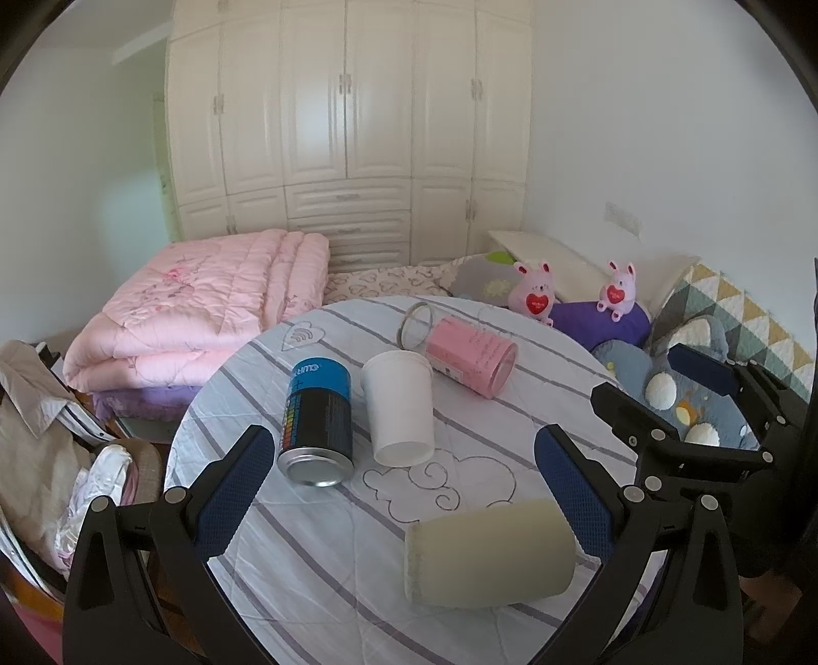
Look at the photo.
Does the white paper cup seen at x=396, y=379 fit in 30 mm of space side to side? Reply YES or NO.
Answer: NO
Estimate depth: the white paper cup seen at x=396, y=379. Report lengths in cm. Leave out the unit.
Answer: 27.6
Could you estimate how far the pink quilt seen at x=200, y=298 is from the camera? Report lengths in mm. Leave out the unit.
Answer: 862
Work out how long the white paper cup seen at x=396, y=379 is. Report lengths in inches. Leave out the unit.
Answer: 4.2
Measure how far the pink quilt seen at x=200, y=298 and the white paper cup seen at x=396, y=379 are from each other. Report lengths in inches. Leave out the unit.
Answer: 34.9
